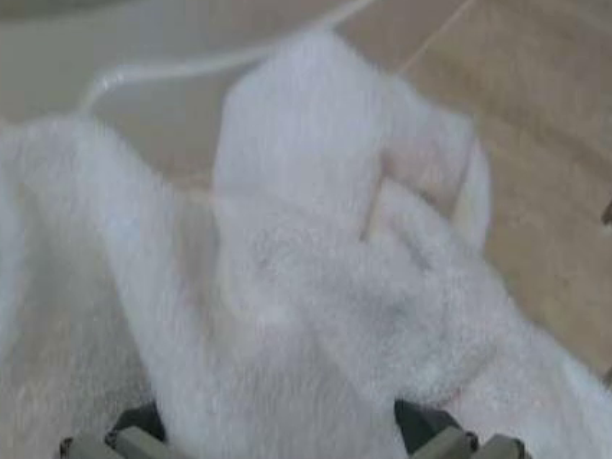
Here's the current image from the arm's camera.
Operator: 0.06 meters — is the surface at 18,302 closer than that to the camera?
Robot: no
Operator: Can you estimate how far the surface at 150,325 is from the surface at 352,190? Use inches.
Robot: 4.0 inches
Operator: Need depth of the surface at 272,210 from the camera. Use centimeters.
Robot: 20.5 centimeters
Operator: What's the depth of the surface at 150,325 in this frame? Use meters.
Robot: 0.164 meters
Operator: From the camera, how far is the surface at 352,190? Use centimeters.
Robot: 21.7 centimeters
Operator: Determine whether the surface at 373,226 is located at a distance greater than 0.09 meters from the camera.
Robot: yes
